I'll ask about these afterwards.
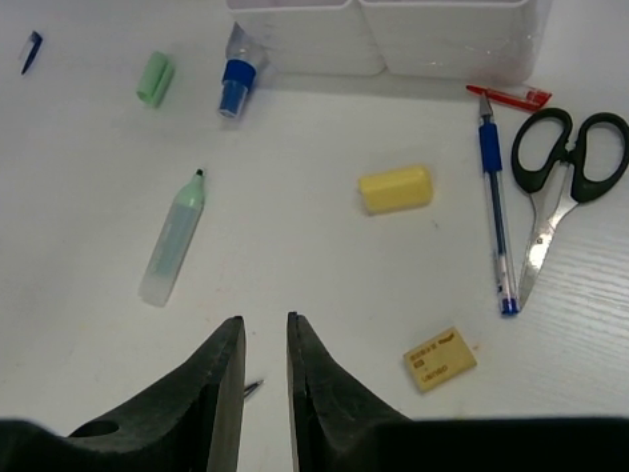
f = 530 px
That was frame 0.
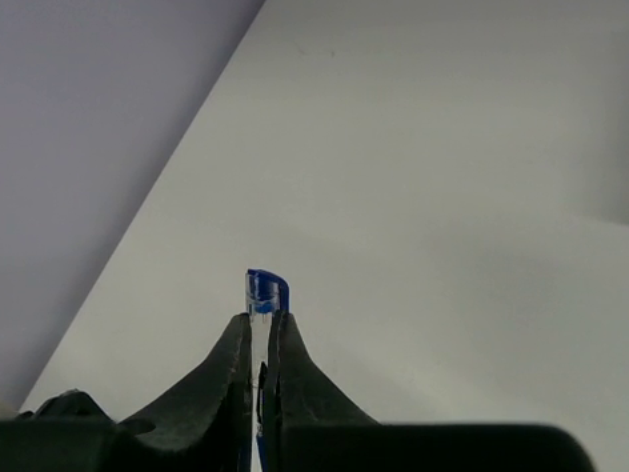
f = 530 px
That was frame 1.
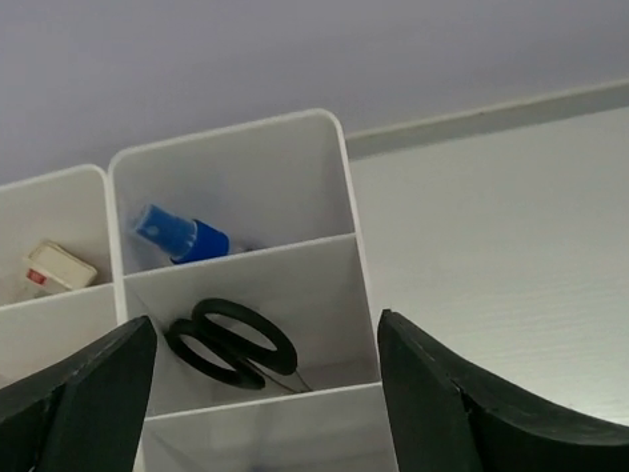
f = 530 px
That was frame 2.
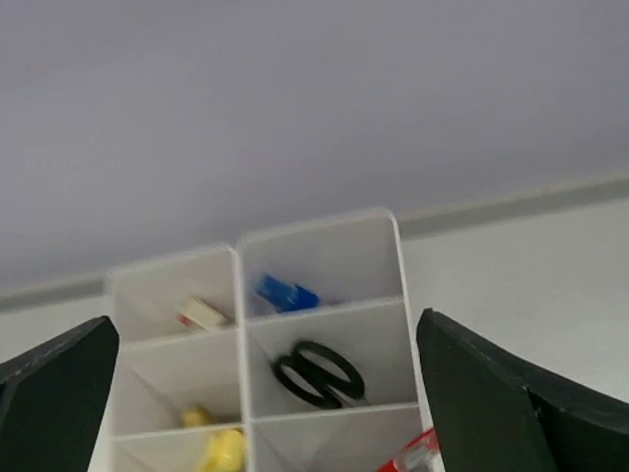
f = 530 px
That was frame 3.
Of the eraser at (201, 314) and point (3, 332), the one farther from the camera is point (3, 332).
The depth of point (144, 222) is 52 centimeters.
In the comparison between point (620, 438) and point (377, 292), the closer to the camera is point (620, 438).
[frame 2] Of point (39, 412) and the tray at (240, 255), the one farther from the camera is the tray at (240, 255).
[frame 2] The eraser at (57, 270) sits 24 centimeters from the camera.
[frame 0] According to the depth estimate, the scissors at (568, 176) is 29 centimeters from the camera.
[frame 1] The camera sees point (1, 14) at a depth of 52 centimeters.
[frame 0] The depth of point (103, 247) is 41 centimeters.
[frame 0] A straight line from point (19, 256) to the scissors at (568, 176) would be 43 centimeters long.
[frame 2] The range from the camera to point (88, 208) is 23 centimeters.
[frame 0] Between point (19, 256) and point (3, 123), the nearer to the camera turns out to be point (19, 256).
